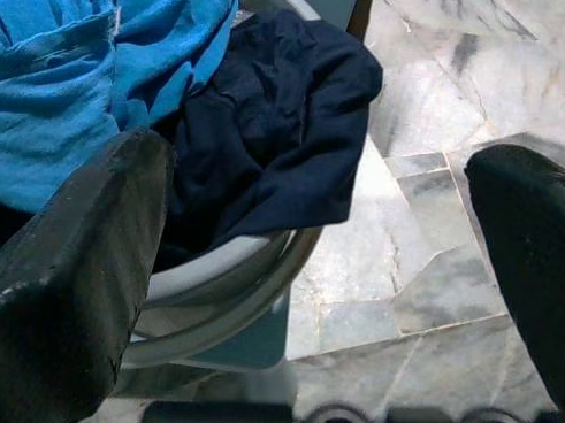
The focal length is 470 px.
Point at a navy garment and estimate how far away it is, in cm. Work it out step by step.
Pixel: (268, 143)
Edges: (175, 126), (355, 172)
Size in the image = √((355 − 175)² + (172 − 126)²) = 186 px
Real size ≈ 12.4 cm
Distance = focal length × real size / size in the image = 470 × 12.4 / 186 = 31.3 cm
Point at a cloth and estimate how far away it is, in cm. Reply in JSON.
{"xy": [61, 39], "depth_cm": 24.6}
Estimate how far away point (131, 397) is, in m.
0.738
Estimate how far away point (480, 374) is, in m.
0.773
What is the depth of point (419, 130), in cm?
106.9
